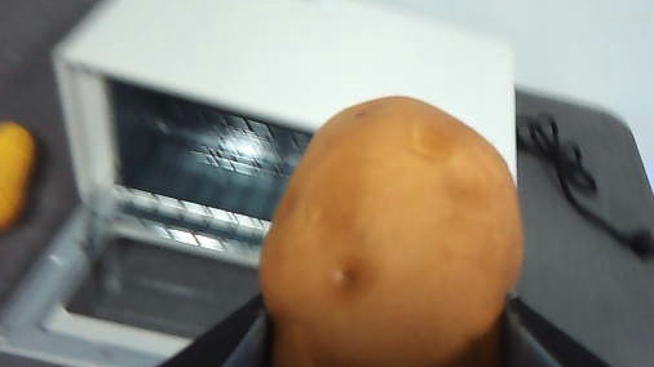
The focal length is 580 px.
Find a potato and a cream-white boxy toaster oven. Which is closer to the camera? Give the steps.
Potato: pixel (392, 255), depth ≈ 10.5 cm
Cream-white boxy toaster oven: pixel (199, 80), depth ≈ 44.2 cm
Comparison: 10.5 < 44.2
Answer: potato
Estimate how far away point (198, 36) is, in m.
0.478
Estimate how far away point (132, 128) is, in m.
0.527
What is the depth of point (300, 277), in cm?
10.9
